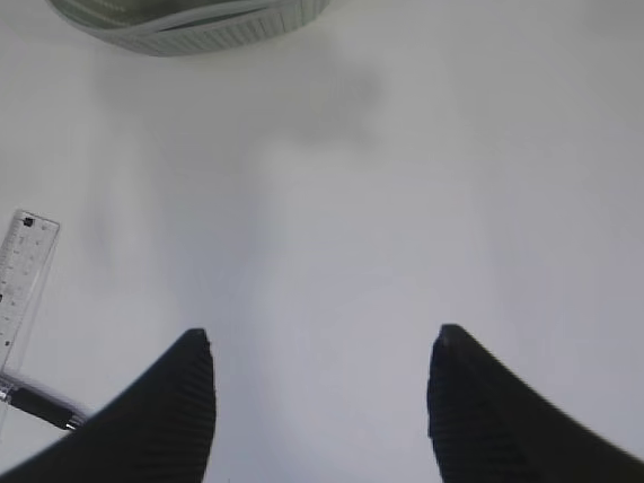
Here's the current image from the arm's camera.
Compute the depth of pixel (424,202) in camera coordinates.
338 millimeters

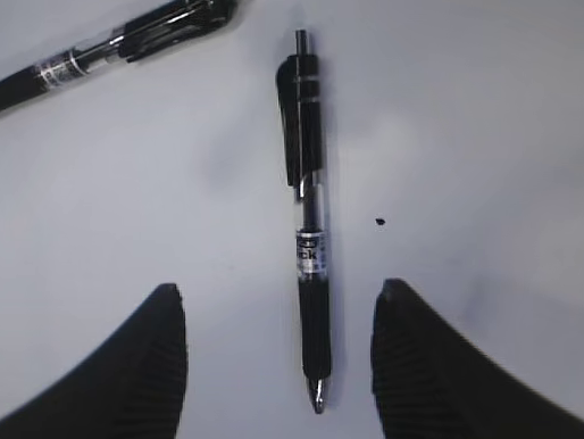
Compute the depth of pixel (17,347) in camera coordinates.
254 millimeters

